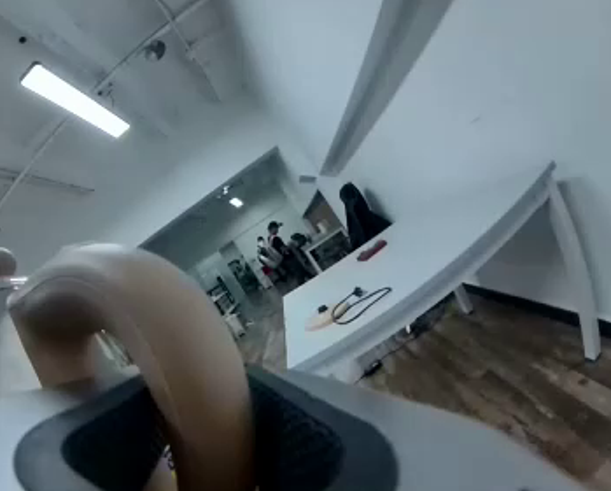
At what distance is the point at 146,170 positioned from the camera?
3.132 m

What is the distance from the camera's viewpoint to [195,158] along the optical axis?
3.170 m

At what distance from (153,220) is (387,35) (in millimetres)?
3309

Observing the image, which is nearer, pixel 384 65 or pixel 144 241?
pixel 384 65

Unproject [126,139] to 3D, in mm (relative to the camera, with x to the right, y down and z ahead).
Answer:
(-2249, -1426, 2747)

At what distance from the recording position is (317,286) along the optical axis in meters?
1.333

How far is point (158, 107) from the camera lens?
8.549 ft

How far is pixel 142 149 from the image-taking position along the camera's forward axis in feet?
10.175

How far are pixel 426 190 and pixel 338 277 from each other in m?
0.859

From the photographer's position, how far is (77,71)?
4.840 feet

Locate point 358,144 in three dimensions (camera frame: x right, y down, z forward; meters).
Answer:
(0.437, -0.773, 2.081)

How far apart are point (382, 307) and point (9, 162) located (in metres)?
3.606

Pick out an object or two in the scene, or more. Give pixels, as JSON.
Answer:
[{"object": "curved tan handle", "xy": [172, 365]}]

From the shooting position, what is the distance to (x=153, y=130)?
2.938 metres

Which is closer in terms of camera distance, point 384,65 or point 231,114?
point 384,65

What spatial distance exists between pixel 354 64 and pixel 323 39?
226 millimetres

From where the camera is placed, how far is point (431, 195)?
5.359 feet
